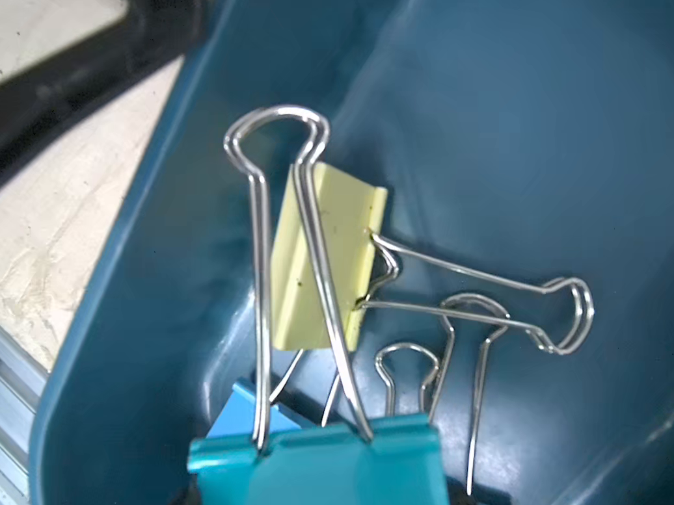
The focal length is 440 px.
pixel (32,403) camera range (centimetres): 20.8
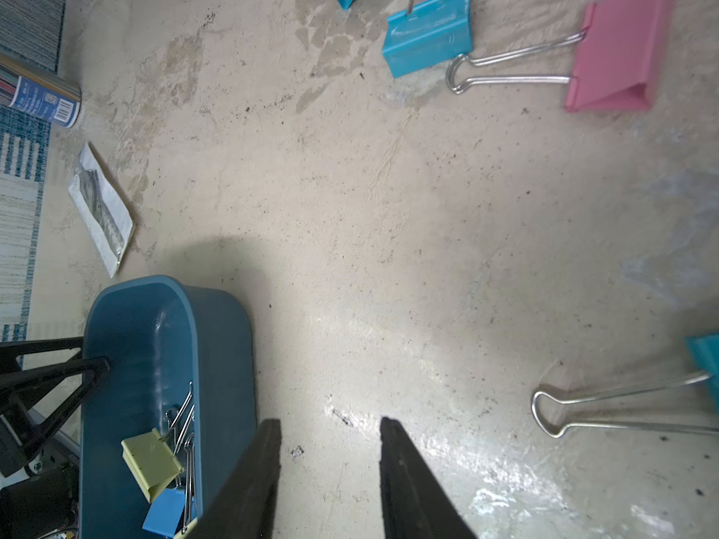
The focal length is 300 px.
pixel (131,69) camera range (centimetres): 37.8
